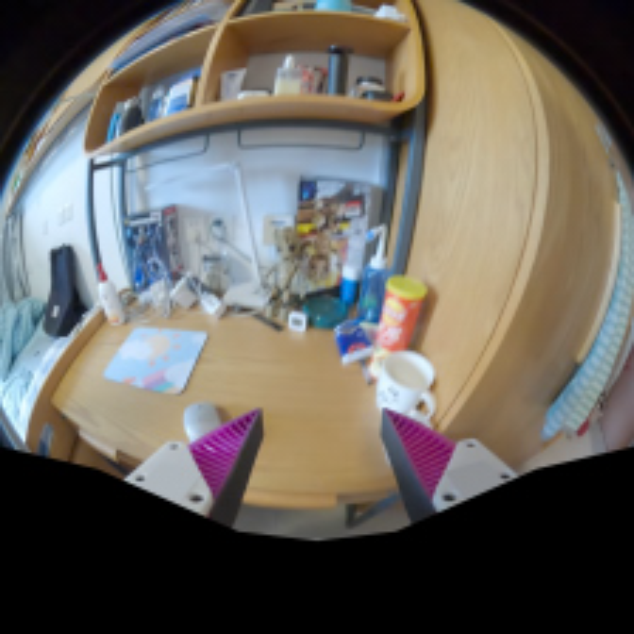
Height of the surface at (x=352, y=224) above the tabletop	24.8 cm
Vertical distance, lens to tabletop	37.9 cm
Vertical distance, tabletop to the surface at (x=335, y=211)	27.9 cm
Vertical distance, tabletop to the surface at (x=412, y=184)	38.4 cm
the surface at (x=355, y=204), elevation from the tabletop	30.4 cm
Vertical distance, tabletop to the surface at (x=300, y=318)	3.5 cm
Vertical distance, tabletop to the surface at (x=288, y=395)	0.0 cm
